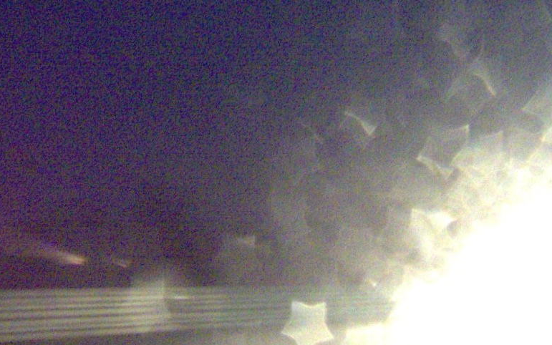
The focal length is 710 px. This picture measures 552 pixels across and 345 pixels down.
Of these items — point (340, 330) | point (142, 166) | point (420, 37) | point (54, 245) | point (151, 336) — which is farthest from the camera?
point (54, 245)

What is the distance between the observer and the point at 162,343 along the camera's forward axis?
11.8 metres

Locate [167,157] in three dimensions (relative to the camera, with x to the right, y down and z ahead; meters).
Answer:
(-0.26, -0.03, 1.73)

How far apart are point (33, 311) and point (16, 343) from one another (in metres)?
1.57

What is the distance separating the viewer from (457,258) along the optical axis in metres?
79.9

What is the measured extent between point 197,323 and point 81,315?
2.26 metres

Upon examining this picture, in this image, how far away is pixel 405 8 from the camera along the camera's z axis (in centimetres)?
113

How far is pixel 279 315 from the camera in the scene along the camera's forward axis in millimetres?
13634

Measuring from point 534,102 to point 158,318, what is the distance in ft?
32.0

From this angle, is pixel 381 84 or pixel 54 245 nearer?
pixel 381 84

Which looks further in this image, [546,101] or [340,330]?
[340,330]

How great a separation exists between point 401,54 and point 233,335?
485 inches

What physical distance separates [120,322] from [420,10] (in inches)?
428

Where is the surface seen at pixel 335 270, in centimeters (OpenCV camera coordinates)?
(570, 912, 6815)

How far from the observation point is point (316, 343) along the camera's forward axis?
13.5 metres

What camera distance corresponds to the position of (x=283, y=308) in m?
13.7

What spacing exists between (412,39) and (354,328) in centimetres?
1374

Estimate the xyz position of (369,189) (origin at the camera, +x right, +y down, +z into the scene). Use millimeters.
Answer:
(154, 29, 1195)

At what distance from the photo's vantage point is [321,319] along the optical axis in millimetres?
14562

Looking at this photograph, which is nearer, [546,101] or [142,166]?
[142,166]

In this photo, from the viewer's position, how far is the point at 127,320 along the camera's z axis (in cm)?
1145

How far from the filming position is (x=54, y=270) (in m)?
54.1

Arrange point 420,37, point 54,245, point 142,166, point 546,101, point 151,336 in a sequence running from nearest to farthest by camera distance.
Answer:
point 420,37, point 142,166, point 546,101, point 151,336, point 54,245
